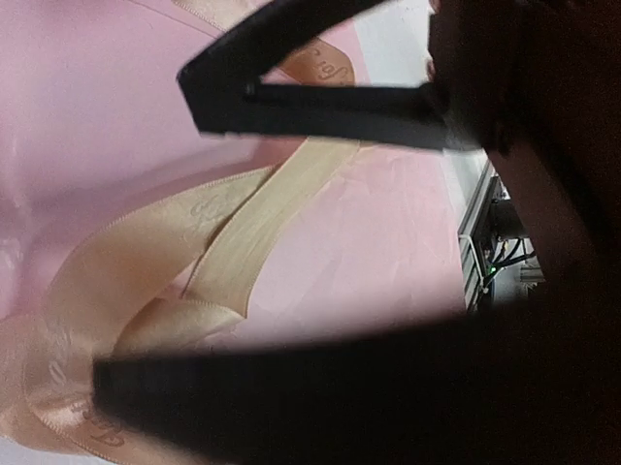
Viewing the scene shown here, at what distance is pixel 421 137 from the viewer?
0.250 feet

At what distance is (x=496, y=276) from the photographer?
17.85 inches

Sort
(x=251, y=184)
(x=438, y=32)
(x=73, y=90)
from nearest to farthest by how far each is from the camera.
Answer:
(x=438, y=32), (x=73, y=90), (x=251, y=184)

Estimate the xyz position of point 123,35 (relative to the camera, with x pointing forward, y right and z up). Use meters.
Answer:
(0.088, -0.061, 0.065)

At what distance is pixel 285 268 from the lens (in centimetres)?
14.5

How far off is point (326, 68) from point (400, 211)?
9.6 cm

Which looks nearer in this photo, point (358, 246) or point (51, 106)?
point (51, 106)

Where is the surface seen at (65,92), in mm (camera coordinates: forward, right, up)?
(79, -74, 42)

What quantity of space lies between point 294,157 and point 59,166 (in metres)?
0.089

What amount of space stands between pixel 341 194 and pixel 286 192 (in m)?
0.044

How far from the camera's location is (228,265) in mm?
126

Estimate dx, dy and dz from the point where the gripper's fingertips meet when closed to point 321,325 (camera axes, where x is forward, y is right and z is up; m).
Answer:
(0.063, 0.009, 0.004)

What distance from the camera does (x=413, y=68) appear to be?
1.136 ft

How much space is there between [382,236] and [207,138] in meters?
0.116

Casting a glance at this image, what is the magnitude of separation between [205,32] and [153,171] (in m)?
0.061

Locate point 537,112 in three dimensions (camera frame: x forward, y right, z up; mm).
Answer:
(58, 53, 26)

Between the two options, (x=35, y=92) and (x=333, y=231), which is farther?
(x=333, y=231)

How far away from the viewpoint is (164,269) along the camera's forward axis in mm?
105

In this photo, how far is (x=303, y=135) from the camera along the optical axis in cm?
7.3

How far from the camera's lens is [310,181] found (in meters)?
0.146

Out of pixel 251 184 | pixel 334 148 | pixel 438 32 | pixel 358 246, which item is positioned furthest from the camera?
pixel 358 246

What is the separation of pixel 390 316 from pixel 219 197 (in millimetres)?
127

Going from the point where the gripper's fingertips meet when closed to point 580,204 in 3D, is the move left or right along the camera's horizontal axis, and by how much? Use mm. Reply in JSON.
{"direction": "right", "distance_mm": 54}

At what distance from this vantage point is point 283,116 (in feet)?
0.222

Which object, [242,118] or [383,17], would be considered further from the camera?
[383,17]

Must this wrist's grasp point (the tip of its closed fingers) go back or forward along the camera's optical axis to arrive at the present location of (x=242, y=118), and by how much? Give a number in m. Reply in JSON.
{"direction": "back", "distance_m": 0.027}

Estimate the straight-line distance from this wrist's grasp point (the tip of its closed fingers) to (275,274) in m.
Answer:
0.058
